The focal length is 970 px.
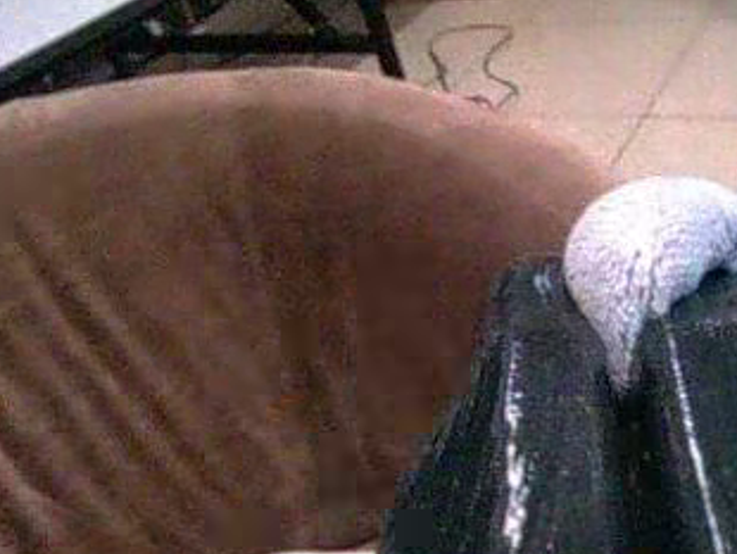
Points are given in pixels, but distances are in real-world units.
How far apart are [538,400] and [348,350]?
598 millimetres

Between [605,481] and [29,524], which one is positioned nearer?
[605,481]

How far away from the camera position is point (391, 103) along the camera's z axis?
26.04 inches

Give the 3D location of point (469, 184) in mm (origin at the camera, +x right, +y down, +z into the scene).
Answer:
(65, -59, 614)

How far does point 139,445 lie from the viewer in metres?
0.67

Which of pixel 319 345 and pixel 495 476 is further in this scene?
pixel 319 345

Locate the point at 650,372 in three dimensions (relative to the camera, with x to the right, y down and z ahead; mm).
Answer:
(22, 7, 74)

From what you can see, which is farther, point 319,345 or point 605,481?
point 319,345

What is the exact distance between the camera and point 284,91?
27.20 inches

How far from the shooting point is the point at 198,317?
67.0 cm

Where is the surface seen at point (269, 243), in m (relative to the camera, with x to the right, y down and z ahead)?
(-0.064, -0.023, 0.668)

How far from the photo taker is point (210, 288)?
2.200 feet

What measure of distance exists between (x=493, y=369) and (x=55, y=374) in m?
0.62

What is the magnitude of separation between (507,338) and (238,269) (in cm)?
60.0

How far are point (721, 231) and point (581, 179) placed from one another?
1.745 ft

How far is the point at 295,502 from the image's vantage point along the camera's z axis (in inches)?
27.76

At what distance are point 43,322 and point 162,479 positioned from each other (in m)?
0.13

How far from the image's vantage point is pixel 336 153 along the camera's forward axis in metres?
0.65

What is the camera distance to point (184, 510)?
0.68 meters

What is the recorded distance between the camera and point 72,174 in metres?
0.67

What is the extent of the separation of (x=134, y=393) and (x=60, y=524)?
0.291 feet
